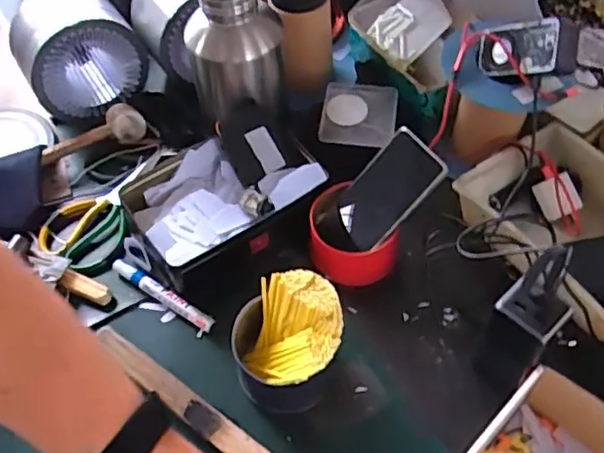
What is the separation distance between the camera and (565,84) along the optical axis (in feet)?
2.220

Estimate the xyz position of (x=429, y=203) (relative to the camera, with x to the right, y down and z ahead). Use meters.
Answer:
(0.152, -0.027, 0.723)

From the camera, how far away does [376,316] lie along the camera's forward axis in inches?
26.52

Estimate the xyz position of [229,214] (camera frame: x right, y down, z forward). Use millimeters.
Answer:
(-84, -14, 703)

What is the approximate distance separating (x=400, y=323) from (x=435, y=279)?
65 millimetres

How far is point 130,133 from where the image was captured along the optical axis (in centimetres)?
80.3

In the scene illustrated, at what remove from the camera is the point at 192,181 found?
736 mm

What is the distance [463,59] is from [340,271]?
27.7cm

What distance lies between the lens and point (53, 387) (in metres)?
0.326

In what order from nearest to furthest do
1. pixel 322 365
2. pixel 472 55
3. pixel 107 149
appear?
1. pixel 322 365
2. pixel 472 55
3. pixel 107 149

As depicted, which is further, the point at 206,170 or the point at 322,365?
the point at 206,170

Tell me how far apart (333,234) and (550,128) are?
30.8 cm

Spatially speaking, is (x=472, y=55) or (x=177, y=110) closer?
(x=472, y=55)

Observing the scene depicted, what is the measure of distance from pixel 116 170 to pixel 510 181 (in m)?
0.501

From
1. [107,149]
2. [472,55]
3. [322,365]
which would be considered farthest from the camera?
[107,149]

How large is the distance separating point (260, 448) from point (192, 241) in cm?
23.4

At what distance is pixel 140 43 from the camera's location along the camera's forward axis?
2.627 ft

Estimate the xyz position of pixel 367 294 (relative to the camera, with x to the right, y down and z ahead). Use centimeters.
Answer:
(7.5, 7.7, 69.2)

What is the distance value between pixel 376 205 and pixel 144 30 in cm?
41.1

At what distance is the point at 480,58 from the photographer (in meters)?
0.702

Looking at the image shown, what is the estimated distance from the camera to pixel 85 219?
0.761m

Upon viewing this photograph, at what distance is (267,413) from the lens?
602mm

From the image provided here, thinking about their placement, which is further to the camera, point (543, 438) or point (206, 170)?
point (206, 170)
